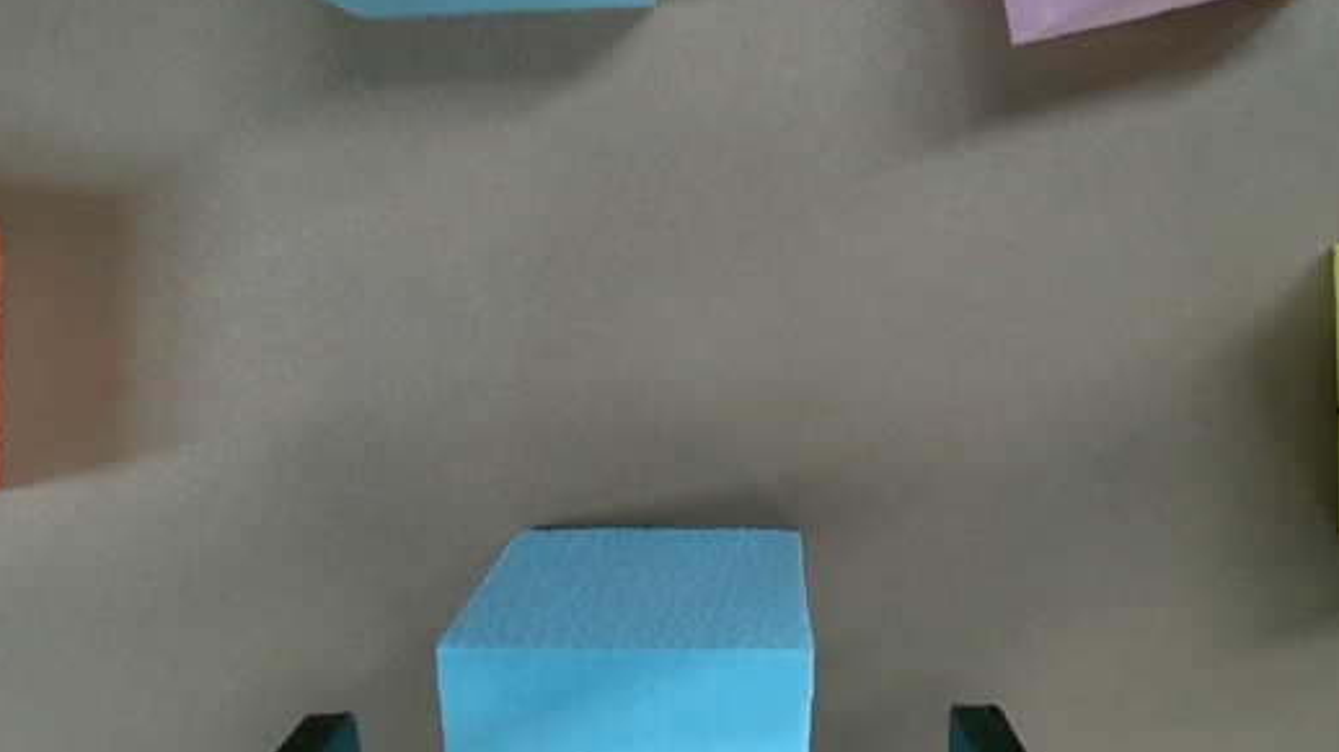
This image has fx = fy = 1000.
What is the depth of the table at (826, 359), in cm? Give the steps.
Actual size ≈ 27.7 cm
Edges: (6, 359), (1329, 359)
Apparent size = 1329 - 6 = 1323 px
Distance from the camera = focal length × actual size / apparent size = 1000 × 27.7 / 1323 = 20.9 cm
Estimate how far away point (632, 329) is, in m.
0.207
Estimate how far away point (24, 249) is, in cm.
20.8
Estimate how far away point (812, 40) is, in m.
0.197
